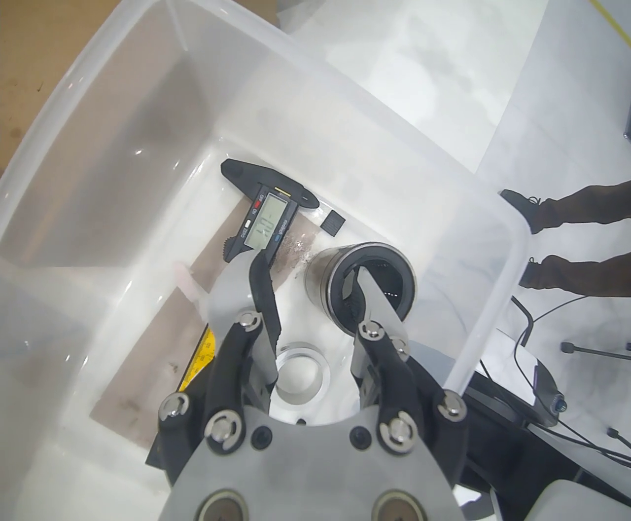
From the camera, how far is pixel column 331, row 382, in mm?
194
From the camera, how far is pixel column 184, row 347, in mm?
173
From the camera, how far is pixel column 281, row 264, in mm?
183
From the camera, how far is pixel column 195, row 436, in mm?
65
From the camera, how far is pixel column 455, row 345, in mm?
118
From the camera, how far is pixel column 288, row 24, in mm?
179
